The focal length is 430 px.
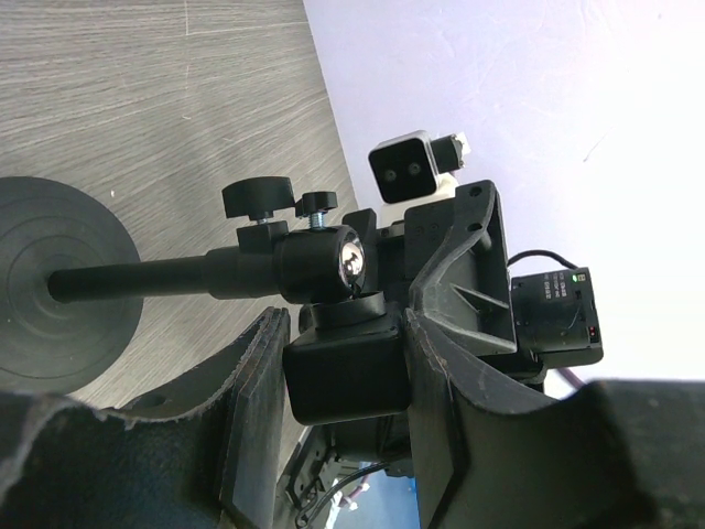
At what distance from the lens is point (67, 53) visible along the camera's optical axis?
246 millimetres

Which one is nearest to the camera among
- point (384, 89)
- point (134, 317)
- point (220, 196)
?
point (134, 317)

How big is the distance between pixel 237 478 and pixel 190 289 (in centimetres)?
10.7

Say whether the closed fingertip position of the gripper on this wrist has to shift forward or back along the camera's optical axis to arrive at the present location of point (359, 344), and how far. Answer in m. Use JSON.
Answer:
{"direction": "back", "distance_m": 0.025}

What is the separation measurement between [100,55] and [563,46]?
0.484m

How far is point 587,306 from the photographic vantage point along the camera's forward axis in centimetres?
27.9

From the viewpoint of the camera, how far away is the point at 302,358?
0.125 metres

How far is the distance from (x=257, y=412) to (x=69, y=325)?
170mm

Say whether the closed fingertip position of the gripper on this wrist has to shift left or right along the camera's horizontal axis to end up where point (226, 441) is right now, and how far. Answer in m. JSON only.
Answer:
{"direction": "left", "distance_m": 0.018}

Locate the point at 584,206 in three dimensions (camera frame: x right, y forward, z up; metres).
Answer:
(0.315, 0.587, 0.082)

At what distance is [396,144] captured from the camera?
11.30 inches

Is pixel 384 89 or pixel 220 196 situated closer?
pixel 220 196

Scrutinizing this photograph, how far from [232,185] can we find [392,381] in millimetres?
87

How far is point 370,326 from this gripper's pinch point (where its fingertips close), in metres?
0.017

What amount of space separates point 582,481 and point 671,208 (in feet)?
2.146

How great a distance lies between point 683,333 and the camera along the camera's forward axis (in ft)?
2.077

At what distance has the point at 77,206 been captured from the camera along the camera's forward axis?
228 millimetres

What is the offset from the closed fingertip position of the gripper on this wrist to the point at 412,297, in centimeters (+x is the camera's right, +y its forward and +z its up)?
(2.6, 2.1, 0.6)

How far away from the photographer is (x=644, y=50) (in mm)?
484

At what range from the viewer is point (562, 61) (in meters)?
0.510

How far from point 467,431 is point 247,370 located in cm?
4.8

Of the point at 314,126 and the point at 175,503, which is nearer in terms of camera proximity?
the point at 175,503

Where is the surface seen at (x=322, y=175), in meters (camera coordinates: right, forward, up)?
(-0.039, 0.535, 0.112)

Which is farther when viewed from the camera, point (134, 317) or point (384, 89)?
point (384, 89)

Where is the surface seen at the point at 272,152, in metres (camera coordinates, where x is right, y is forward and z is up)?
(-0.082, 0.436, 0.115)

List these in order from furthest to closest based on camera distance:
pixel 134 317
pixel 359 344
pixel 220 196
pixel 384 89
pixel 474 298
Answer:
pixel 384 89
pixel 220 196
pixel 134 317
pixel 474 298
pixel 359 344

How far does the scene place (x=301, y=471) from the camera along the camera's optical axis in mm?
420
